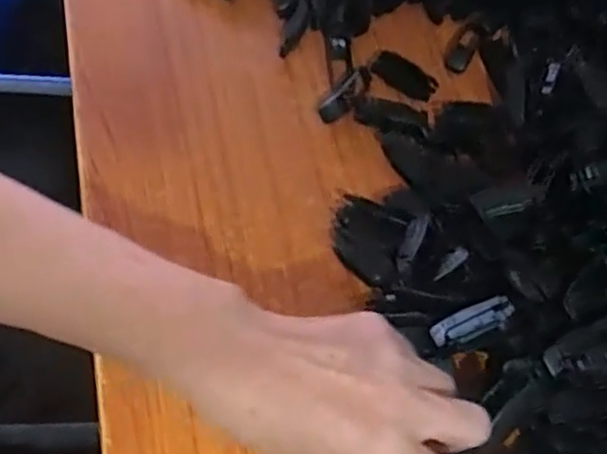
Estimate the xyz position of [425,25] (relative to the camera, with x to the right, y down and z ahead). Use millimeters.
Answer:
(99, -163, 543)

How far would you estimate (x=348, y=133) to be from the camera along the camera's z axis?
0.468 m

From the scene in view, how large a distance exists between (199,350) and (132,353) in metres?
0.031

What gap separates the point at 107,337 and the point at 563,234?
273 millimetres

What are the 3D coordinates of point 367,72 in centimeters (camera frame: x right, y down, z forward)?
(4.7, -11.5, 49.5)

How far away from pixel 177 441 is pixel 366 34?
0.333 meters

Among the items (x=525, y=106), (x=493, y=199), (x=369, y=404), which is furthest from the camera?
(x=525, y=106)

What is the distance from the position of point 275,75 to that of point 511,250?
0.686ft

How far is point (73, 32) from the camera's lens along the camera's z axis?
1.585 ft

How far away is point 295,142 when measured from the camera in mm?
455

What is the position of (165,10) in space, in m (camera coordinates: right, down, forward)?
(-0.105, -0.165, 0.509)

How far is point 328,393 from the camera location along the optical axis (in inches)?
11.31

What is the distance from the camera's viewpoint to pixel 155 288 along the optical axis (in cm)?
29.6

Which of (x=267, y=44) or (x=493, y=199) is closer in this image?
(x=493, y=199)

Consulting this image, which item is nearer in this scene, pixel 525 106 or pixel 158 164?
pixel 158 164

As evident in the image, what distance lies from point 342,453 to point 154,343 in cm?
9.5

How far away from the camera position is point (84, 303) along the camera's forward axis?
0.960ft

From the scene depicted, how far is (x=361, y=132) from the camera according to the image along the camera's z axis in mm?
476

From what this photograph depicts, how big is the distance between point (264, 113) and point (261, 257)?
11.1 centimetres

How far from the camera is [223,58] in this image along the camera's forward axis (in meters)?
0.493

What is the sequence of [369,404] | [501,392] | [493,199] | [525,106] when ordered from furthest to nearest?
[525,106]
[493,199]
[501,392]
[369,404]

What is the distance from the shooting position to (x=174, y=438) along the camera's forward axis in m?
0.359

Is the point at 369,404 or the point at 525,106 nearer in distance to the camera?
the point at 369,404
